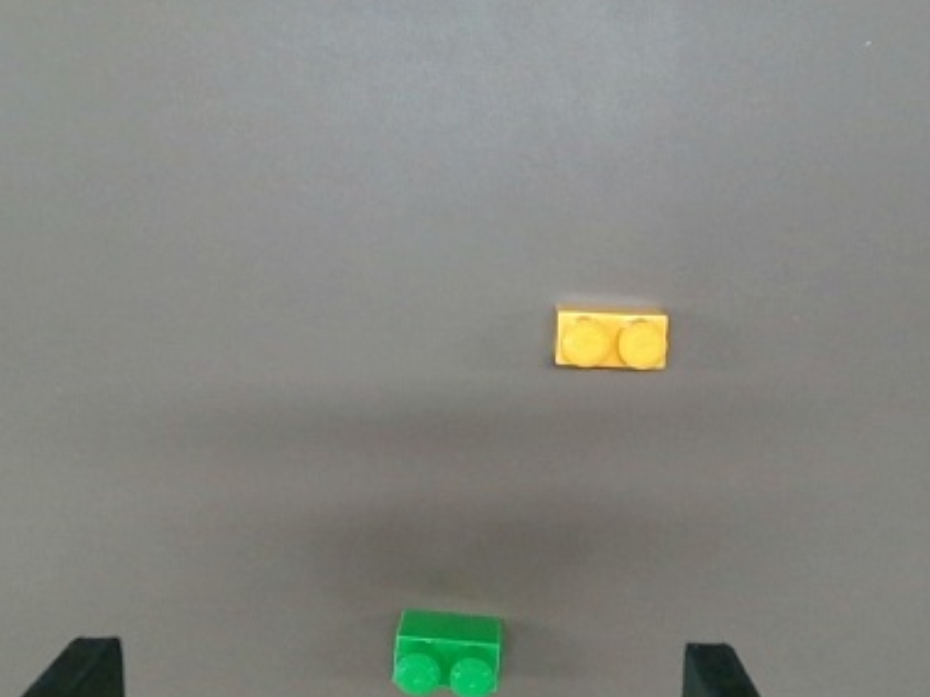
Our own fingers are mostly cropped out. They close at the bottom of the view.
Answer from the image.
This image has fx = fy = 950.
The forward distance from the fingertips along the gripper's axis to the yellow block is 0.372 m.
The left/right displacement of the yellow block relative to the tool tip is 0.083 m right.
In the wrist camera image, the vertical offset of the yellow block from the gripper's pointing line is 0.012 m up.
